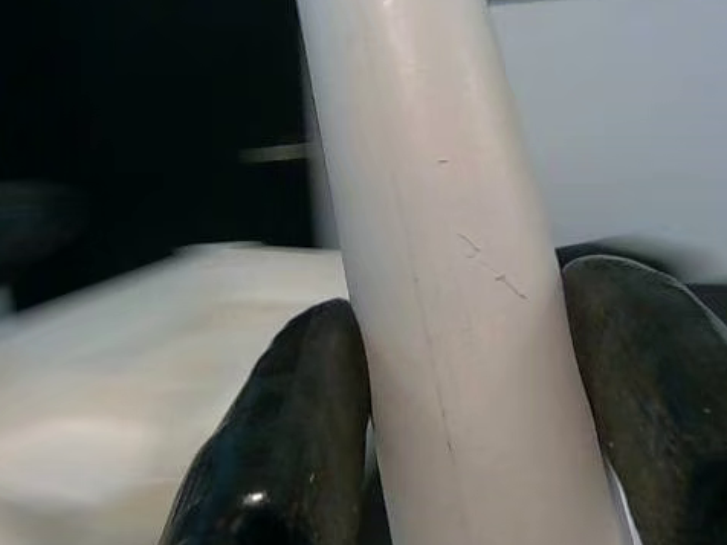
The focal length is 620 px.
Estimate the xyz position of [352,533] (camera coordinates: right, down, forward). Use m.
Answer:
(-0.001, 0.028, 0.069)

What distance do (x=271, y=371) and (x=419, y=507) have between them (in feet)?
0.097

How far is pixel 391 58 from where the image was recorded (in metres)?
0.091

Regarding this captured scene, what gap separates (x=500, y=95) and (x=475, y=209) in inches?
0.77

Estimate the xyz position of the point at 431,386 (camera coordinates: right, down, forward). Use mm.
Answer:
(9, 16, 86)

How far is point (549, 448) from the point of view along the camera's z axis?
8.3cm

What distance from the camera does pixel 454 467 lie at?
0.085 m

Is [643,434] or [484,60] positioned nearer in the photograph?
[643,434]

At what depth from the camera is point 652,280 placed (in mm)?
78

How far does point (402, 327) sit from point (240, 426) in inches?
1.12

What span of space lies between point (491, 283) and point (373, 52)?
0.128 ft

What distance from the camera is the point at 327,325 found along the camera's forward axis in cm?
8.7

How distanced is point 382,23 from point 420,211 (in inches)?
1.19

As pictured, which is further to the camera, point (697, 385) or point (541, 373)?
point (541, 373)

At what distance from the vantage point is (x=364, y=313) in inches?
3.63

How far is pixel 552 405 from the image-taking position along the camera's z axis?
84 millimetres

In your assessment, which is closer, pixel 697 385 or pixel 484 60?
pixel 697 385

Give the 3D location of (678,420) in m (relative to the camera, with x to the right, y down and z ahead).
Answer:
(0.032, 0.015, 0.061)

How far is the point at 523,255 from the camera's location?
0.286ft

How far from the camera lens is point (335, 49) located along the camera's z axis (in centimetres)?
9.5
